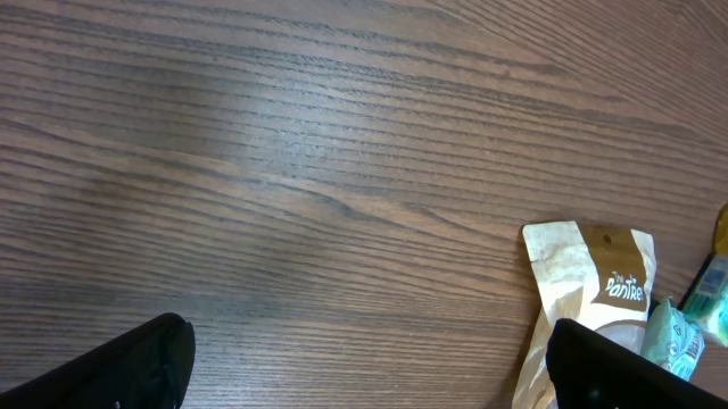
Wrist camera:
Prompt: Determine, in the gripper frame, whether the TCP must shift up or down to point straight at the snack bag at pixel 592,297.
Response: Down

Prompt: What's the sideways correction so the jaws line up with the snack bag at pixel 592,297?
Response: Right by 15.8 centimetres

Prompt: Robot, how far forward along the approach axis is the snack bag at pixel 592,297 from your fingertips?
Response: 13.1 centimetres

